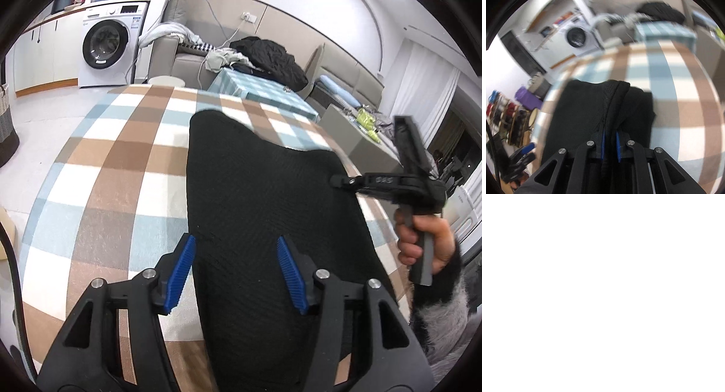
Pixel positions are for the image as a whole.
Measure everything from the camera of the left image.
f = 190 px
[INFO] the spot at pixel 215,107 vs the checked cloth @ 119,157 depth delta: 0.22 m
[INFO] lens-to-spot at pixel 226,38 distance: 1.68 m
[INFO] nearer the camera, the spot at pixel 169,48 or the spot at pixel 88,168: the spot at pixel 88,168
